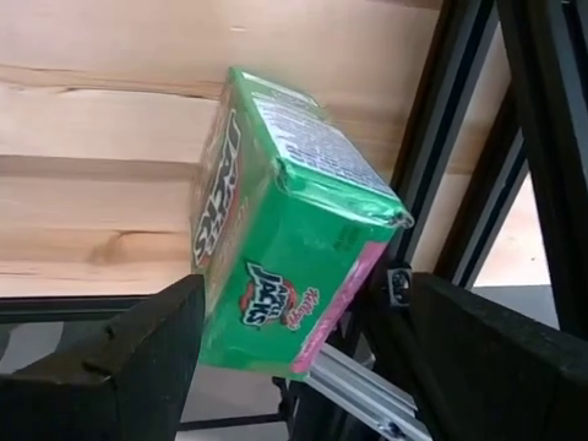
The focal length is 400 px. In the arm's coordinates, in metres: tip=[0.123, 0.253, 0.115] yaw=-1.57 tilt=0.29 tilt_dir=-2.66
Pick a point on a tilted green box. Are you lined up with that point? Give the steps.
Tilted green box: pixel (286, 233)
Going straight down, the gripper lands at: (305, 263)
Offset right in the picture ≈ -0.006 m
Offset up in the picture ≈ 0.012 m
Picture right, in the arm's axes = (cos(yaw), sin(yaw)) = (cos(-1.57), sin(-1.57)) = (0.001, -1.000)
Picture up, in the arm's axes = (-sin(yaw), cos(yaw)) = (1.000, 0.001)
Move = offset right · picture right + offset up · picture up = -0.006 · (0.001, -1.000) + 0.012 · (1.000, 0.001) = (0.012, 0.006) m
Goal = tip + move = (0.123, 0.253) + (0.012, 0.006) = (0.135, 0.259) m
Distance to move = √(0.012² + 0.006²) = 0.013 m
Lined up (within 0.02 m)? 0.013 < 0.02, so yes
